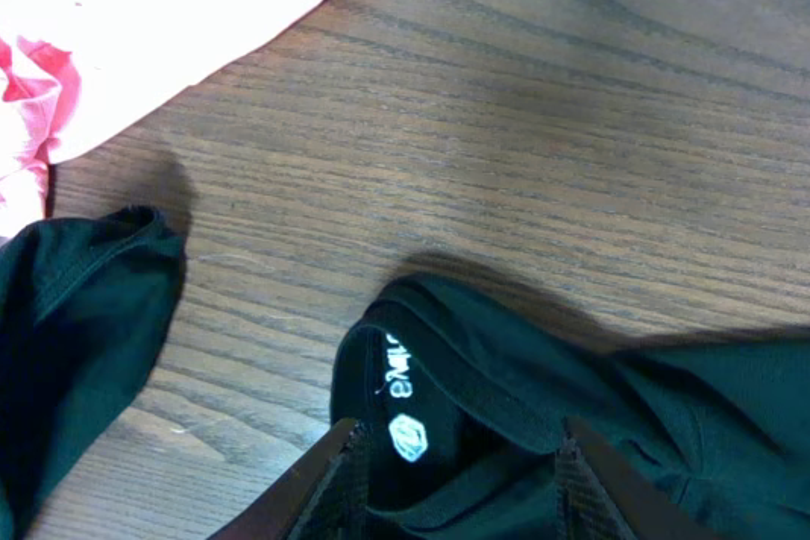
Seen from the wrist camera, is moving the cloth at (x=771, y=431) toward the pink garment at (x=76, y=59) a move to the right or to the left? Left.
Hey, in this wrist-cam shot, is the cloth at (x=771, y=431) down or up from the pink garment at (x=76, y=59)? Down.
